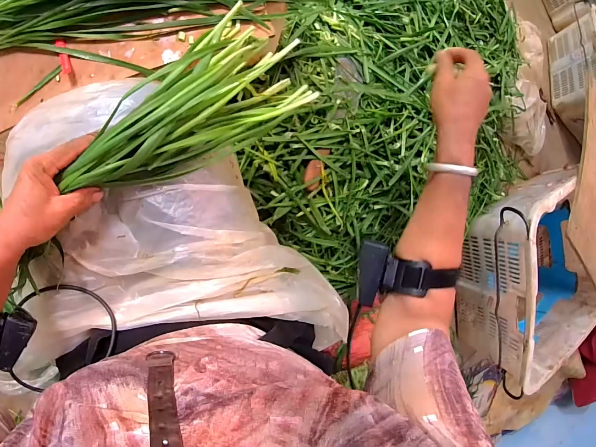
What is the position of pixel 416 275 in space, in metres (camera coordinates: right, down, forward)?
(0.125, 0.054, 0.332)

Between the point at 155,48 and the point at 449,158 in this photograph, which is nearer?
the point at 449,158

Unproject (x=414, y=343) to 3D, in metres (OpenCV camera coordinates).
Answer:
(0.111, 0.108, 0.281)

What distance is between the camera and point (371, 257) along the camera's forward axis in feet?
1.179

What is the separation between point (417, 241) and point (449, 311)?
0.084m

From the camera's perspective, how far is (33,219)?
0.224 metres

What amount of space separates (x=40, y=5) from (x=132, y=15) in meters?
0.131

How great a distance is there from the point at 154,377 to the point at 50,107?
0.313 metres

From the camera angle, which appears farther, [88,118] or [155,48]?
[155,48]

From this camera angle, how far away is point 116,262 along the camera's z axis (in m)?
0.324

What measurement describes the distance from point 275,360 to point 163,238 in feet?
0.572

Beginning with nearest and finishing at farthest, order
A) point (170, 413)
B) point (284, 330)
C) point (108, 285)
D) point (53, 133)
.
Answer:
point (170, 413) → point (53, 133) → point (108, 285) → point (284, 330)

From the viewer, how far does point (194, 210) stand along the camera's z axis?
1.097 feet

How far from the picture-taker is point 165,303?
33.3 cm

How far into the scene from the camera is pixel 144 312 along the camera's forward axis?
32.4 cm

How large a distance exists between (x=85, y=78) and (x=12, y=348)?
1.119ft

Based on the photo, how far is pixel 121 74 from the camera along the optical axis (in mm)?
349

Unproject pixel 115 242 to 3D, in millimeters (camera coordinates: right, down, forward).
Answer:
(-197, 24, 328)

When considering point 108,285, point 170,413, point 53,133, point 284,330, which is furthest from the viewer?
point 284,330

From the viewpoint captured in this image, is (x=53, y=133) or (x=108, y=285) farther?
(x=108, y=285)

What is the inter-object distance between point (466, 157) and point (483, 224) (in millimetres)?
533

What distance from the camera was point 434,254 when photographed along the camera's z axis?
327mm

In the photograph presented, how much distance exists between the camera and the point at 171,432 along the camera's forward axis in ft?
0.577
